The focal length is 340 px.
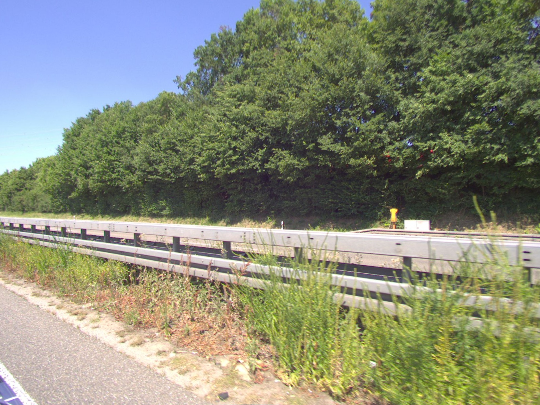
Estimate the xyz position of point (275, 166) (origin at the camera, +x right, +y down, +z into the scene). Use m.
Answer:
(0.39, -2.86, 27.78)

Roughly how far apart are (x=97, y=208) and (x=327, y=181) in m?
44.2

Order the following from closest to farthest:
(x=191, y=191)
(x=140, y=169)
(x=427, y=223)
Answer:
1. (x=427, y=223)
2. (x=191, y=191)
3. (x=140, y=169)

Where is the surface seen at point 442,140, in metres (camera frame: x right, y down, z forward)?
(10.55, -3.67, 21.26)

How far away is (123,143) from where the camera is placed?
154 feet

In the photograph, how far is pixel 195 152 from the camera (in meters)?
35.5

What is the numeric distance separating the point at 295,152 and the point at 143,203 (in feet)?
89.3

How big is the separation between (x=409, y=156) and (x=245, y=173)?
1445 cm

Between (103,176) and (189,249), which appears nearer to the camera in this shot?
(189,249)

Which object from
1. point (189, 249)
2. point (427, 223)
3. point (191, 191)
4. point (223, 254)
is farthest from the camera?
point (191, 191)

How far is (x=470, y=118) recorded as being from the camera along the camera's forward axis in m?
20.4

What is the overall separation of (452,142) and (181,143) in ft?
84.3

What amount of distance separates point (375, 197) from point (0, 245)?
76.6ft

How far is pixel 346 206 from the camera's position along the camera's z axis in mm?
27351

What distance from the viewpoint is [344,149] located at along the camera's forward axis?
23879 mm

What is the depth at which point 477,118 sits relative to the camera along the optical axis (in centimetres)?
2016

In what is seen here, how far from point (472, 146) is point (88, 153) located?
52.6m

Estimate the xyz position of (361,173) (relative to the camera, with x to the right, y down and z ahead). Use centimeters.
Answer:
(775, -236, 2921)

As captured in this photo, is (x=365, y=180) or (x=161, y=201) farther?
(x=161, y=201)

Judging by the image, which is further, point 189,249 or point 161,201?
point 161,201

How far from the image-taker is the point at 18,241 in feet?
32.9

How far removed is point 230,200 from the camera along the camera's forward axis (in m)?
36.5

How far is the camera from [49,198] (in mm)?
73145
